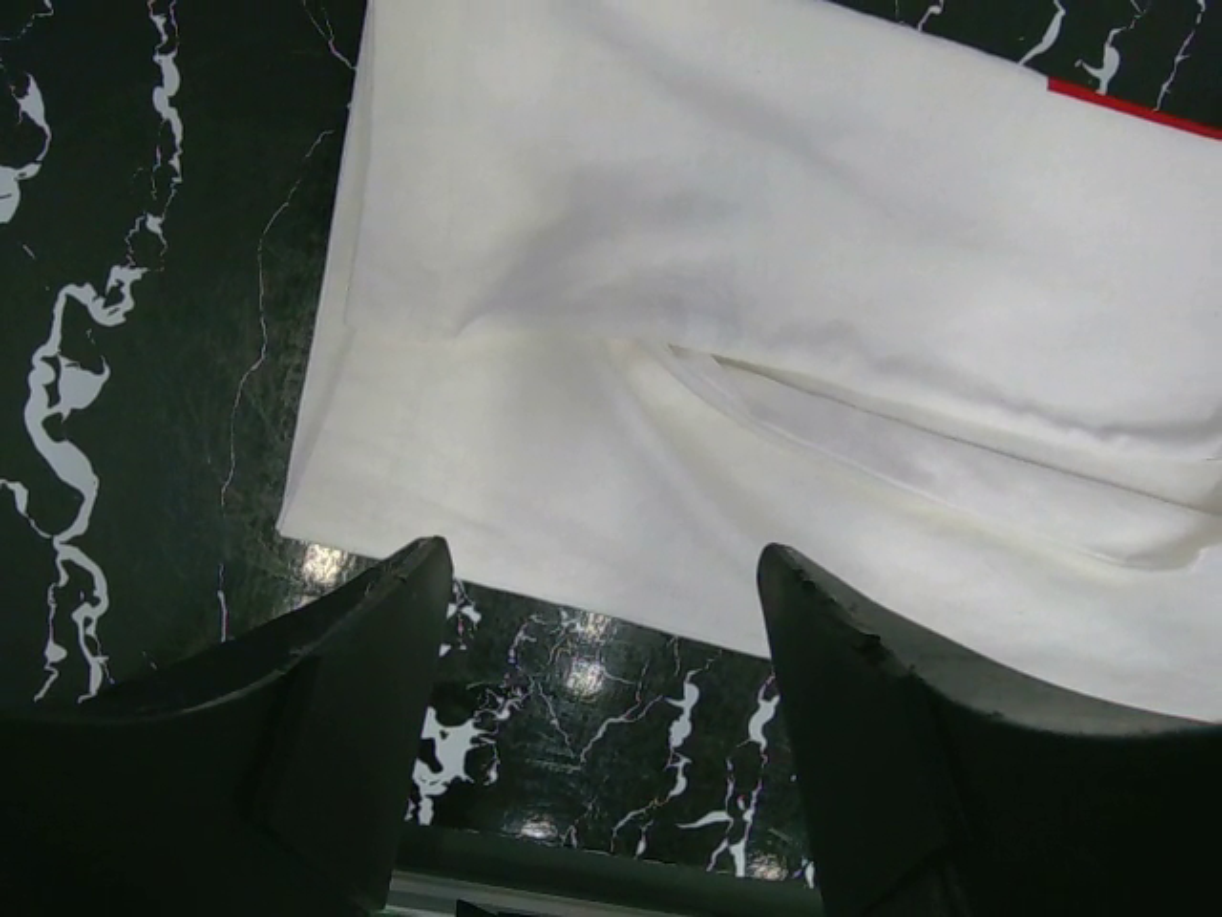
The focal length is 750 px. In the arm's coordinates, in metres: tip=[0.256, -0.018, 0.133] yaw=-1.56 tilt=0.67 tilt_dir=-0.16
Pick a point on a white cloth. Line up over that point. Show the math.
White cloth: pixel (816, 195)
Where the gripper would land: (563, 448)
Gap right in the image ≈ 0.088 m
Gap up in the image ≈ 0.088 m
Image right, in the arm's axes = (cos(yaw), sin(yaw)) = (cos(-1.56), sin(-1.56)) = (0.011, -1.000)
Image up, in the arm's axes = (-sin(yaw), cos(yaw)) = (1.000, 0.011)
Move = gap right × image right + gap up × image up = 0.088 × (0.011, -1.000) + 0.088 × (1.000, 0.011) = (0.089, -0.087) m
Target = tip + move = (0.256, -0.018) + (0.089, -0.087) = (0.345, -0.105) m
Distance to move = √(0.089² + (-0.087)²) = 0.124 m
Lined up before moving (within 0.02 m)? 0.124 ≥ 0.02, so no
